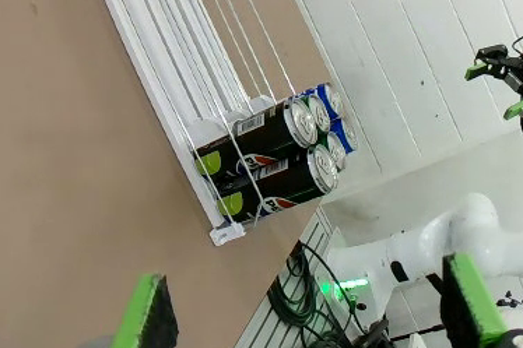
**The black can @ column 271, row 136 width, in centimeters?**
5.4

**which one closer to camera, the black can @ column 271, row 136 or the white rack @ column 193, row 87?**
black can

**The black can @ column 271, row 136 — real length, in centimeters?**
14.2

